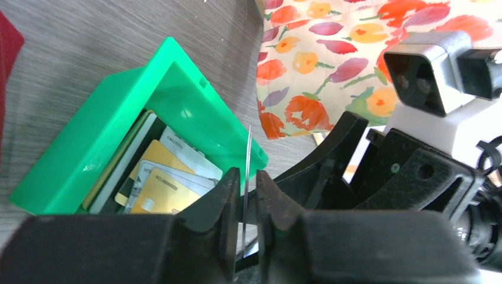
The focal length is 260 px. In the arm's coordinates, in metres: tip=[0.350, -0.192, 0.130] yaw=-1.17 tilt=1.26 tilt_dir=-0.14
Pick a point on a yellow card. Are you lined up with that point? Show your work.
Yellow card: pixel (164, 197)
Spot straight below the gripper: (150, 171)
Error right in the picture ≈ 0.015 m
Error up in the picture ≈ -0.021 m
Picture right, in the arm's axes = (cos(yaw), sin(yaw)) = (cos(-1.17), sin(-1.17)) = (0.390, -0.921)
Picture up, in the arm's axes = (-sin(yaw), cos(yaw)) = (0.921, 0.390)
Move = error right × picture right + error up × picture up = 0.015 × (0.390, -0.921) + (-0.021) × (0.921, 0.390) = (-0.013, -0.022) m
Goal = tip + move = (0.350, -0.192) + (-0.013, -0.022) = (0.337, -0.214) m
Length of the move = √((-0.013)² + (-0.022)²) = 0.026 m
Lined up (within 0.02 m)? 0.026 ≥ 0.02, so no
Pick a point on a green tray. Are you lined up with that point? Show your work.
Green tray: pixel (166, 87)
Spot straight below the gripper: (150, 171)
Error right in the picture ≈ -0.011 m (measured parallel to the ground, though from here the point appears right of the landing spot)
Error up in the picture ≈ 0.059 m
Picture right, in the arm's axes = (cos(yaw), sin(yaw)) = (cos(-1.17), sin(-1.17)) = (0.390, -0.921)
Picture up, in the arm's axes = (-sin(yaw), cos(yaw)) = (0.921, 0.390)
Move = error right × picture right + error up × picture up = -0.011 × (0.390, -0.921) + 0.059 × (0.921, 0.390) = (0.050, 0.033) m
Goal = tip + move = (0.350, -0.192) + (0.050, 0.033) = (0.400, -0.159) m
Length of the move = √(0.050² + 0.033²) = 0.060 m
Lined up (within 0.02 m)? 0.060 ≥ 0.02, so no
